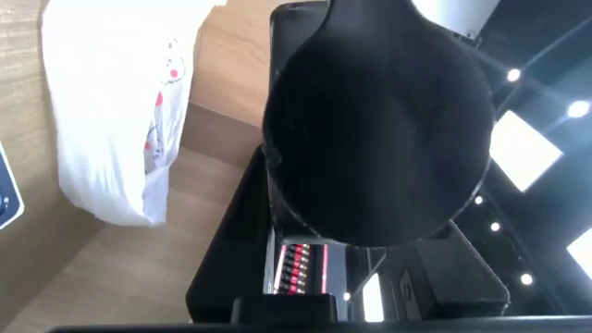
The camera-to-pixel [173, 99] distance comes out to 48.6 cm.
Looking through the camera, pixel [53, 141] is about 37.7 cm away.
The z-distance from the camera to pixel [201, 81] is 78.5 cm.
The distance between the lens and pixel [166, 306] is 48.4 cm.
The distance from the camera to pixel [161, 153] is 52.2 cm.
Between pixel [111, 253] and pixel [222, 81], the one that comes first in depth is pixel [111, 253].
